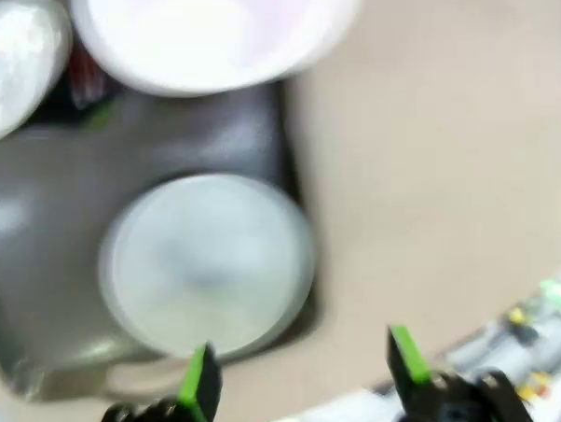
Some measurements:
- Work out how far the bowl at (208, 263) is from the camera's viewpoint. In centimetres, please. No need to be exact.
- 23 centimetres
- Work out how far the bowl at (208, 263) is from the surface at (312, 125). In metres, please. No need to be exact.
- 0.12 metres
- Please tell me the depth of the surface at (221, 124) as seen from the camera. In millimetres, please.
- 214 millimetres
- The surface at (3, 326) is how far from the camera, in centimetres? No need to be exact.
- 18 centimetres
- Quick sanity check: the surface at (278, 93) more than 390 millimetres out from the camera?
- No
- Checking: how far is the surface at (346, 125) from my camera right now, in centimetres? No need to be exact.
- 24 centimetres
